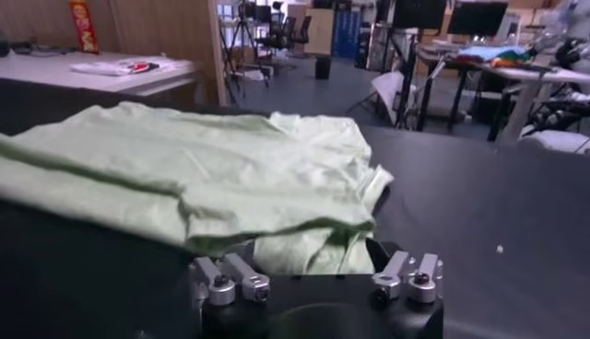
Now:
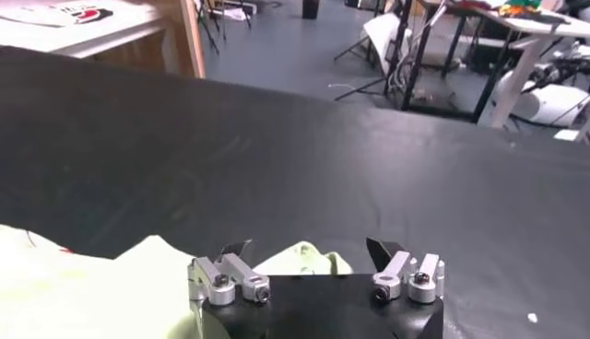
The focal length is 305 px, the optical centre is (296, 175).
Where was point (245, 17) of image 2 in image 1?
[263, 77]
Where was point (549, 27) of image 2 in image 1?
[537, 74]
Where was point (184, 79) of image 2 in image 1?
[220, 108]
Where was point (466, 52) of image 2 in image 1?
[470, 105]
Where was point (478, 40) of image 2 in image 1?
[481, 95]
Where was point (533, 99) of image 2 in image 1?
[535, 142]
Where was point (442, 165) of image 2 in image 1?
[434, 162]
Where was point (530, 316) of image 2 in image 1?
[499, 249]
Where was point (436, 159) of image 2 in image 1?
[428, 159]
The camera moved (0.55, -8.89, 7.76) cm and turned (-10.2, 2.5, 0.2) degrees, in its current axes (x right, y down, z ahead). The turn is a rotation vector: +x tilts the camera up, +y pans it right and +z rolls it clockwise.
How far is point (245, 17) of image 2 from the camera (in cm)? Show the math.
Same point in image 1: (263, 77)
Lens distortion: small
Corrected for the turn = (263, 77) rotated by (10.2, -2.5, -0.2) degrees = (246, 12)
Parallax in y = 12 - 17 = -5 px, too small to triangulate
Estimated depth ≈ 445.8 cm
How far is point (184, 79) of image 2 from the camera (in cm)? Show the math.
Same point in image 1: (220, 108)
Lens distortion: small
Corrected for the turn = (220, 108) rotated by (10.2, -2.5, -0.2) degrees = (200, 47)
Parallax in y = 47 - 79 = -32 px
Pixels from centre = 47 - 175 = -128 px
Depth = (focal length × move down - pixels from centre × move ahead) / parallax = (305 × (-8.89) - (-128) × 7.76) / (-32) = (-2711.45 - (-993.28)) / (-32) = -1718.17 / (-32) = 53.7 cm
